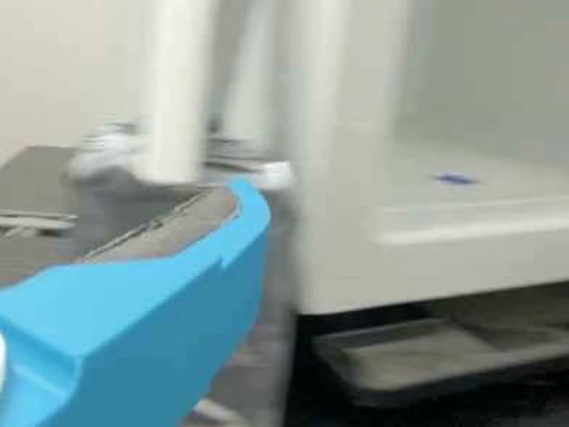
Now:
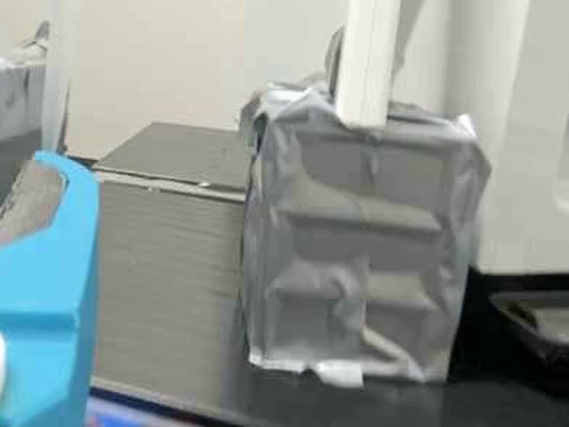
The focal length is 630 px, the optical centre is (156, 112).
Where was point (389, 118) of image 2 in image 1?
[204, 165]
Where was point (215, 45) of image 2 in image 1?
[100, 57]
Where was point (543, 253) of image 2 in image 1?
[371, 288]
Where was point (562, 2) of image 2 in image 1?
[367, 36]
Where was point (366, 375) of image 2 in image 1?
out of view
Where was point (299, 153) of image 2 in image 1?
[106, 214]
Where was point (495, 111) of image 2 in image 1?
[313, 149]
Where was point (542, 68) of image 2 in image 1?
[353, 104]
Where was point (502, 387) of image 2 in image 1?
out of view
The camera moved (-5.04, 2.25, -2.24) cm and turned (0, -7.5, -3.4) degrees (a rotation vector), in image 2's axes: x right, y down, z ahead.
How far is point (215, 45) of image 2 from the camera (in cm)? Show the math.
Same point in image 1: (100, 57)
Lens distortion: small
Without the rotation = (100, 57) rotated by (0, 7.5, 3.4) degrees = (186, 56)
Disparity in x = 186 - 215 = -29 px
Pixels from centre = 186 - 156 = 30 px
Depth = (focal length · move right - pixels from centre · move ahead) / disparity = (630 · (-5.04) - 30 · (-2.24)) / (-29) = (-3175.2 - (-67.2)) / (-29) = -3108 / (-29) = 107.2 cm
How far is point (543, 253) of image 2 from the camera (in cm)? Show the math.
Same point in image 1: (371, 288)
Lens distortion: too large to triangulate
Depth by eye ≈ 30.4 cm
